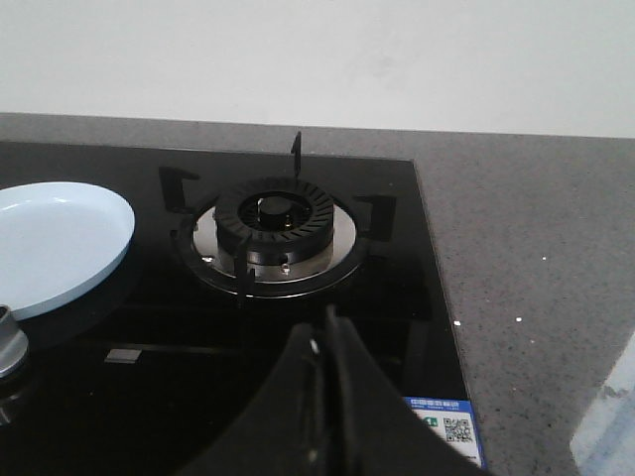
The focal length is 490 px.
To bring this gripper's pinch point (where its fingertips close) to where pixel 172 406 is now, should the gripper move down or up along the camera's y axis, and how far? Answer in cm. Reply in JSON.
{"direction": "down", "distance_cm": 8.3}

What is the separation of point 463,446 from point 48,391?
265 millimetres

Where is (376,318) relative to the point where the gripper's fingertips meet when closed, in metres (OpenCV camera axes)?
(0.045, 0.040, 0.264)

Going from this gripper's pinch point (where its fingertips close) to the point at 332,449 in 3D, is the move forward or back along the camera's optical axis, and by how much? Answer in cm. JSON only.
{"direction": "back", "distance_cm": 3.0}

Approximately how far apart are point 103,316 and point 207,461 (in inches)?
13.55

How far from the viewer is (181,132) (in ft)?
2.184

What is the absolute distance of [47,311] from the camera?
0.374 m

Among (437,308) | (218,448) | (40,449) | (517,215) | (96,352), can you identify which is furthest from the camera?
(517,215)

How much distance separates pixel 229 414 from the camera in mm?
310

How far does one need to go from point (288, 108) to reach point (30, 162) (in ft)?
1.076

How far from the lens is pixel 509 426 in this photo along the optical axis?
0.316 m

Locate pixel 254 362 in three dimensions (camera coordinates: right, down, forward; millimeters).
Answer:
(-42, 95, 344)

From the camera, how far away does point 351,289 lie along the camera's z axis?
40.7 centimetres

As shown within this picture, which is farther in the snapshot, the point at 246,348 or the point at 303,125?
the point at 303,125

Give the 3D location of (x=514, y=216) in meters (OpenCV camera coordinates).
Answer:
(0.211, -0.010, 0.518)

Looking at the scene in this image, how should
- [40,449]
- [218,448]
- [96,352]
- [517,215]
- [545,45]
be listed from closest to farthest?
[218,448]
[40,449]
[96,352]
[517,215]
[545,45]

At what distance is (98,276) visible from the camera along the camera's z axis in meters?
0.381

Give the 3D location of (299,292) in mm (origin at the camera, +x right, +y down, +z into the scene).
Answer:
(-12, 52, 390)

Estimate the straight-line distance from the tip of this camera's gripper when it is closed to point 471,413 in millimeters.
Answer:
237

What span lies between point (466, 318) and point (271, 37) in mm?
432

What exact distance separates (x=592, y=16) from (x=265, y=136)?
0.432 metres

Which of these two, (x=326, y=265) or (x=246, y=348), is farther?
(x=326, y=265)

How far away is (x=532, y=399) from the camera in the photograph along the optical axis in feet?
1.096

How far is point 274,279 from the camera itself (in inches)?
15.80

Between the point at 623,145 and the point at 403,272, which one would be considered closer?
the point at 403,272

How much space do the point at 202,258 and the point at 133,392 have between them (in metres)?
0.132

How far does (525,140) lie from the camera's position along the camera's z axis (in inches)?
26.48
